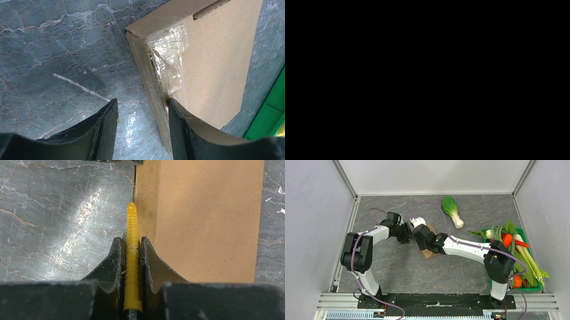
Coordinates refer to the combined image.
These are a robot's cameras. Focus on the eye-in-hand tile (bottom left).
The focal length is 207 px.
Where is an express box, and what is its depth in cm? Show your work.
Position in the image: (206, 191)
Edges: (134, 193), (261, 199)
Size in pixels = sqrt((261 - 134)^2 + (199 - 193)^2) = 127 px
Actual size: about 13.6 cm
Distance = focal length * actual size / size in pixels = 207 * 13.6 / 127 = 22.2 cm
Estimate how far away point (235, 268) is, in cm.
22.4
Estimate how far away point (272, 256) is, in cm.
24.7
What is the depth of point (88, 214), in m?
0.250
